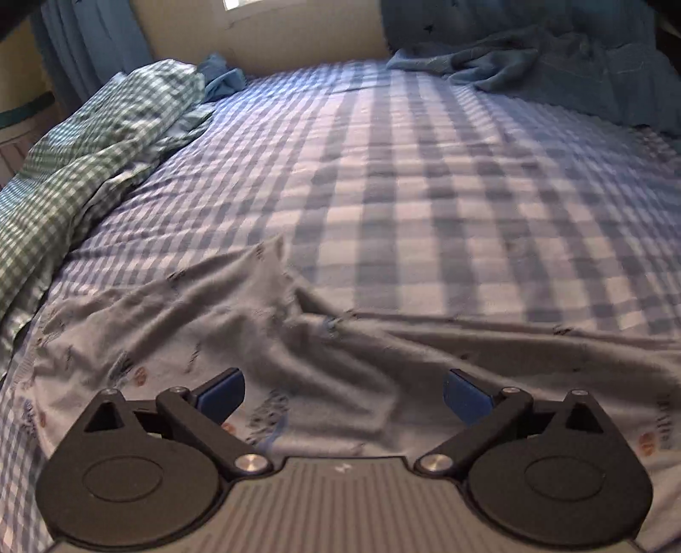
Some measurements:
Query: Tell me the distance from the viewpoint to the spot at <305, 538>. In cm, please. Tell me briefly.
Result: The depth is 4 cm.
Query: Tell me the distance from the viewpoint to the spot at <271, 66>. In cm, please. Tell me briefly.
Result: The depth is 81 cm.
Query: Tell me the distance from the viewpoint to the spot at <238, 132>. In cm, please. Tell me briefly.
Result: The depth is 50 cm.
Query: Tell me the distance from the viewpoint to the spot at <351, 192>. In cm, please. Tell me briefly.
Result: The depth is 32 cm.
